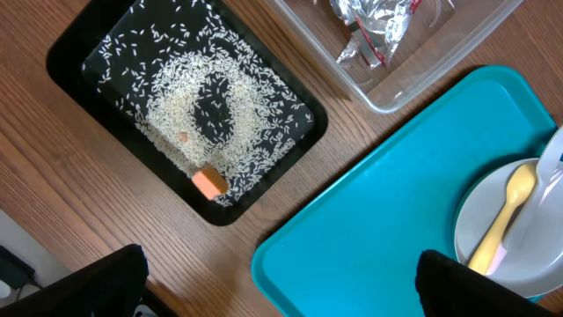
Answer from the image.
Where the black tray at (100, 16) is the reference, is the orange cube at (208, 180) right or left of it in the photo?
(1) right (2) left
1

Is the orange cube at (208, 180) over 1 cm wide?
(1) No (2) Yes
2

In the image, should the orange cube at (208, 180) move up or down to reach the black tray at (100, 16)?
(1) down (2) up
2

